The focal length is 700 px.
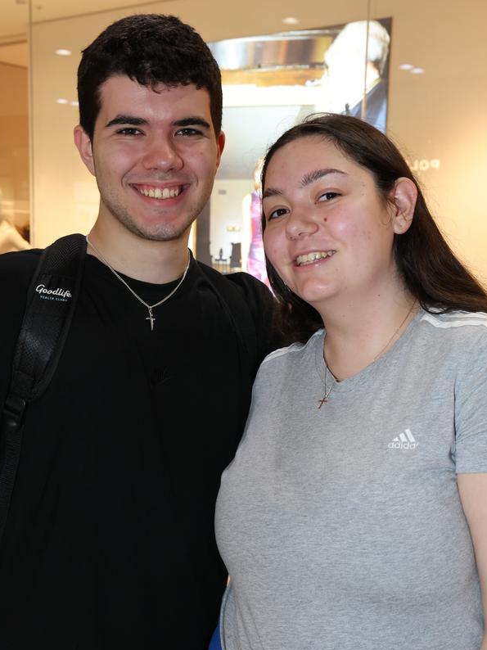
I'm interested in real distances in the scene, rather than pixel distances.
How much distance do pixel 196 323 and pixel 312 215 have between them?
46 centimetres

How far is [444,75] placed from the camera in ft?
13.9

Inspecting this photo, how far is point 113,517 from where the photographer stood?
5.31 feet

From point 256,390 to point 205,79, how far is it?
0.84 m

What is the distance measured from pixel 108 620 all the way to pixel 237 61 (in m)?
4.45

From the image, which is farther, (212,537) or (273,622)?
(212,537)

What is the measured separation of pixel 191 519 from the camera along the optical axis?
1.69 meters

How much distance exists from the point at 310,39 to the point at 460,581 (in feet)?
13.9

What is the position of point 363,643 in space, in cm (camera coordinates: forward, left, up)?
(134, -23, -60)

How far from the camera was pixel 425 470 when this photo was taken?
133cm

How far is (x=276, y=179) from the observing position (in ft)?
5.44

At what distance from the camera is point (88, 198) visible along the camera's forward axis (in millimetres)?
6057

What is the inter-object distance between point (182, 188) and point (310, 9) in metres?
3.46

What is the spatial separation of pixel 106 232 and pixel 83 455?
589 millimetres

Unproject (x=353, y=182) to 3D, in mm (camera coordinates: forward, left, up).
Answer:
(1571, -246, 321)

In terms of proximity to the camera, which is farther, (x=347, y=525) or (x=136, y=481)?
(x=136, y=481)

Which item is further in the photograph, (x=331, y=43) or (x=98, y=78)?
(x=331, y=43)

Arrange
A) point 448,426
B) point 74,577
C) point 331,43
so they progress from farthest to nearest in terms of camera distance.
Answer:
1. point 331,43
2. point 74,577
3. point 448,426

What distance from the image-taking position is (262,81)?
5.09 metres

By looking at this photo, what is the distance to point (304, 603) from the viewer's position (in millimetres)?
1398

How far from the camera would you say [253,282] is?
221 centimetres

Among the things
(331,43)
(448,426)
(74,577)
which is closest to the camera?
(448,426)

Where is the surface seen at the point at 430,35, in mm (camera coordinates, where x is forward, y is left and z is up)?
(4254, -1139, 1767)
